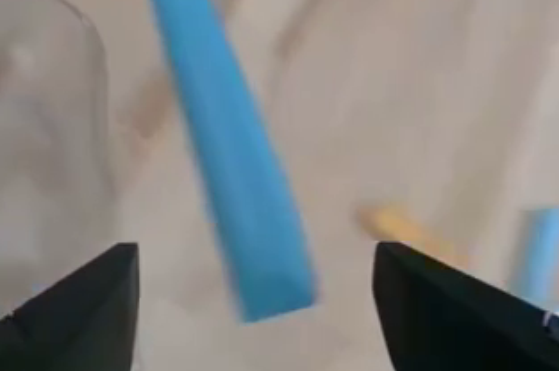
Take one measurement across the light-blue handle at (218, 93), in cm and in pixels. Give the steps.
True span ≈ 1.2 cm
Opposite edges: (182, 104), (247, 86)
Span in pixels = √((247 - 182)² + (104 - 86)²) = 67 px
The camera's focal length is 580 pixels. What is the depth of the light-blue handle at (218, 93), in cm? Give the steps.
Distance from the camera = focal length · true span / span in pixels = 580 · 1.2 / 67 = 10.4 cm
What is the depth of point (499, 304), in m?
0.078
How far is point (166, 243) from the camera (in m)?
0.336
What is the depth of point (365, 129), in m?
0.390
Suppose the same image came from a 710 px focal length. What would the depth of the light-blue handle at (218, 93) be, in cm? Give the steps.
Distance from the camera = focal length · true span / span in pixels = 710 · 1.2 / 67 = 12.7 cm
